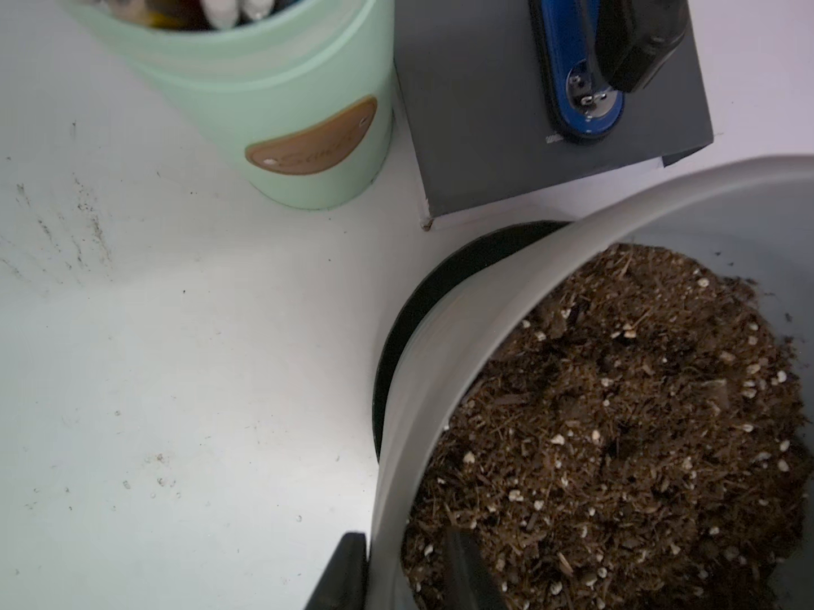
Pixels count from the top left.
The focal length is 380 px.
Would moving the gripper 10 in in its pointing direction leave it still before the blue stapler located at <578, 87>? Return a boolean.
False

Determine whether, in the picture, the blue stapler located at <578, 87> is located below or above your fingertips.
Above

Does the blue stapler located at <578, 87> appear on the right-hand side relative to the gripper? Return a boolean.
True

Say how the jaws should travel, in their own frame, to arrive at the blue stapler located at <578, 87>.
3.6 in to the right, 4.2 in up, 6.8 in forward

